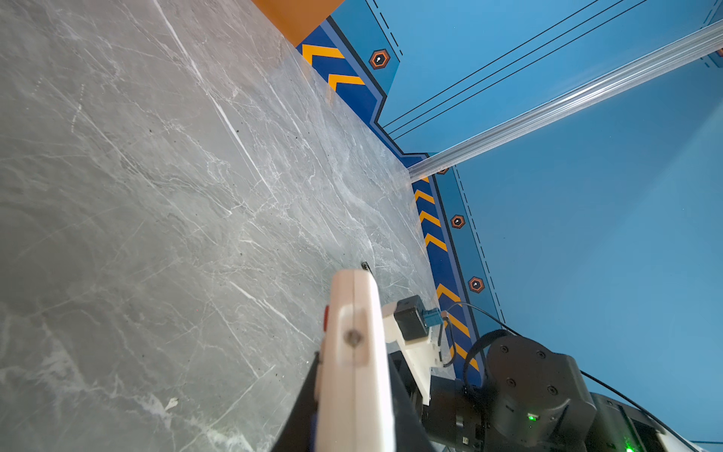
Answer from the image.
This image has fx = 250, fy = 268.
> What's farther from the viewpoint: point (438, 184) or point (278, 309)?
point (438, 184)
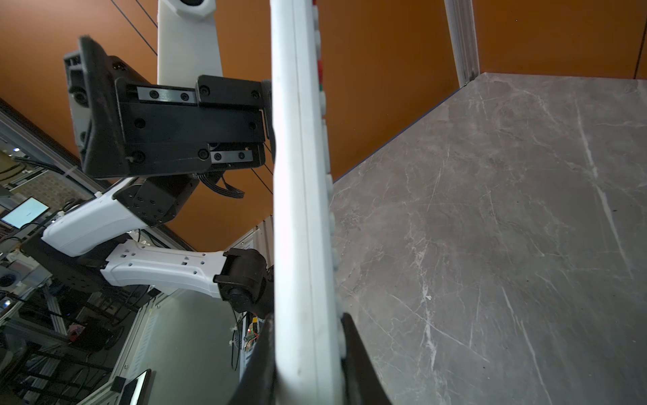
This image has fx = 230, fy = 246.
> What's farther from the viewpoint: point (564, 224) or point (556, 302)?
point (564, 224)
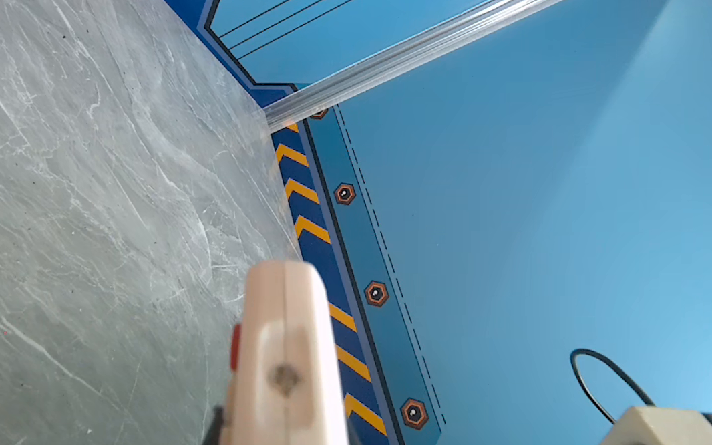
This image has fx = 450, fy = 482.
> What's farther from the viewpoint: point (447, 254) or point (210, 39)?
point (447, 254)
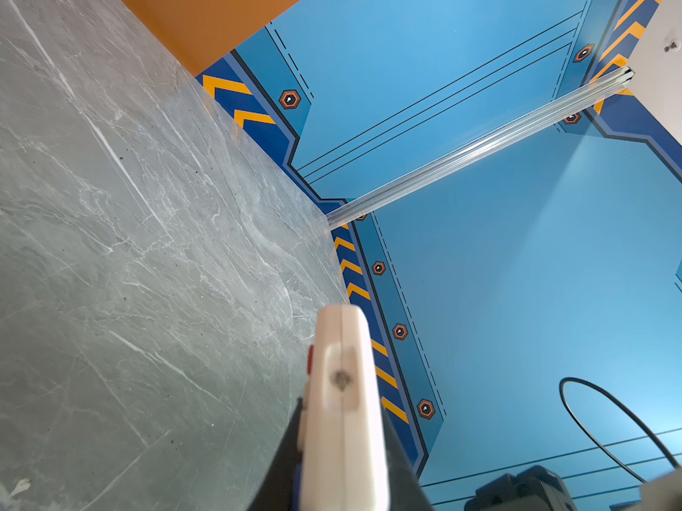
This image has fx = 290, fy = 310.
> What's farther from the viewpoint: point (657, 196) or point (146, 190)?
point (657, 196)
